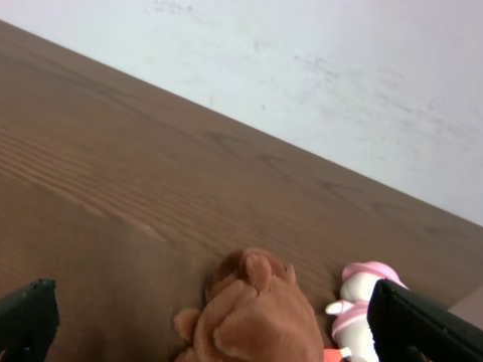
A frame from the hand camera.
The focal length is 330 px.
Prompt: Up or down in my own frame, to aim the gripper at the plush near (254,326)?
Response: down

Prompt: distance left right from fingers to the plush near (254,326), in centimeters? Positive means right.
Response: 2.6

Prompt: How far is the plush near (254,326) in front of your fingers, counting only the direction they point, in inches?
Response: 2.2

